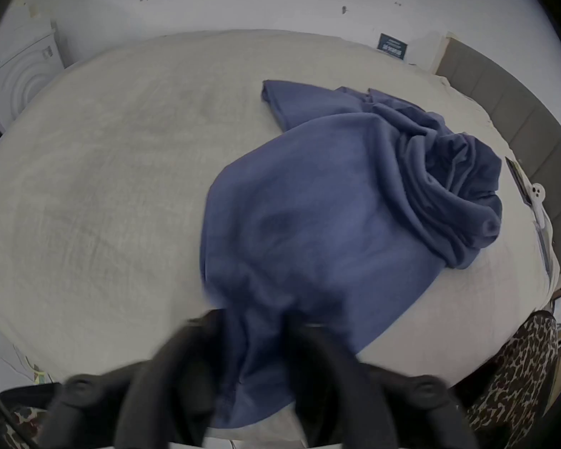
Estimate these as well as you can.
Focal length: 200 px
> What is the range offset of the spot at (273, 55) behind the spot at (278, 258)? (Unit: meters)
0.185 metres
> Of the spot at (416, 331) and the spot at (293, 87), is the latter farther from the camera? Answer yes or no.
yes
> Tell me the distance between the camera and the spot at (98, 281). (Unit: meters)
0.099 metres
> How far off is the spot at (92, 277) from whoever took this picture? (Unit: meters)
0.099 metres
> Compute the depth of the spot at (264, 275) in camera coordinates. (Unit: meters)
0.137 metres
